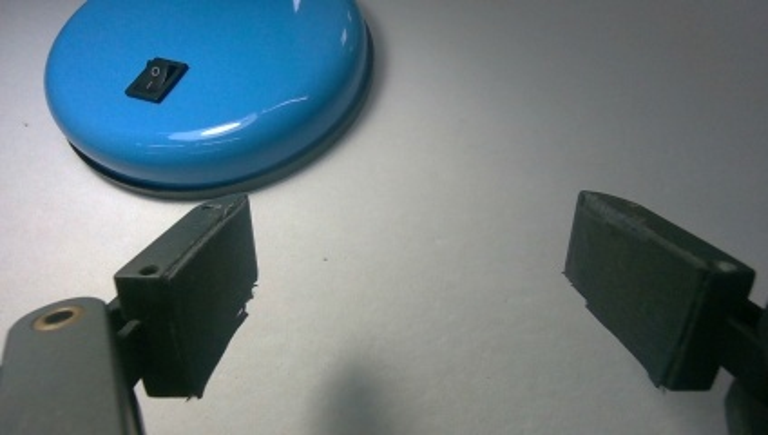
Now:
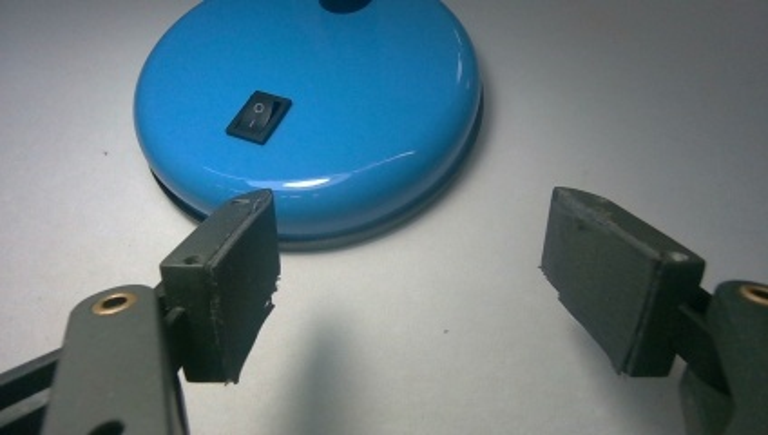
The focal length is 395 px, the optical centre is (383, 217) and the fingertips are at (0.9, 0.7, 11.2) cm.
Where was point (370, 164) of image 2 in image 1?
[260, 111]
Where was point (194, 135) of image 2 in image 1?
[98, 99]
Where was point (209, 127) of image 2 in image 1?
[110, 91]
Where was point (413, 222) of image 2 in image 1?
[314, 164]
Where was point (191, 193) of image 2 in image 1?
[99, 151]
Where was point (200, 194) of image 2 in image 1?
[106, 151]
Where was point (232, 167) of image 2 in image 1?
[134, 124]
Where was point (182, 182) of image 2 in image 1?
[90, 143]
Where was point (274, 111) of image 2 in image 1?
[170, 73]
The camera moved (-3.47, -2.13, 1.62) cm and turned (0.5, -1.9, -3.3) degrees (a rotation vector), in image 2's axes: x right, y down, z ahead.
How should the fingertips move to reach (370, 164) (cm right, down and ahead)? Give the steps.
Same point in image 1: (260, 111)
Lens distortion: small
Corrected for the turn = (260, 111) rotated by (-0.5, 1.9, 3.3) degrees = (281, 109)
Disparity in x = 281 - 370 = -89 px
Pixels from centre = 281 - 383 = -102 px
Depth = (focal length * move right - pixels from centre * move ahead) / disparity = (395 * (-3.47) - (-102) * 1.62) / (-89) = (-1370.65 - (-165.24)) / (-89) = -1205.41 / (-89) = 13.5 cm
Right of the camera = (x - centre x) * depth / focal length = (370 - 383) * 13.5 / 395 = -0.4 cm
Down from the camera = (y - centre y) * depth / focal length = (164 - 217) * 13.5 / 395 = -1.8 cm
Offset = (right, down, depth) - fingertips = (-0.4, -1.8, 13.5) - (0.9, 0.7, 11.2) = (-1.3, -2.5, 2.3) cm
Between the fingers? no
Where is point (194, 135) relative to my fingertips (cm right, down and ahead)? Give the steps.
Same point in image 1: (98, 99)
Lens distortion: small
Corrected for the turn = (98, 99) rotated by (-0.5, 1.9, 3.3) degrees = (125, 90)
Disparity in x = 125 - 194 = -69 px
Pixels from centre = 125 - 383 = -258 px
Depth = (focal length * move right - pixels from centre * move ahead) / disparity = (395 * (-3.47) - (-258) * 1.62) / (-69) = (-1370.65 - (-417.96)) / (-69) = -952.69 / (-69) = 13.8 cm
Right of the camera = (x - centre x) * depth / focal length = (194 - 383) * 13.8 / 395 = -6.6 cm
Down from the camera = (y - centre y) * depth / focal length = (135 - 217) * 13.8 / 395 = -2.9 cm
Offset = (right, down, depth) - fingertips = (-6.6, -2.9, 13.8) - (0.9, 0.7, 11.2) = (-7.5, -3.6, 2.6) cm
Between the fingers? no
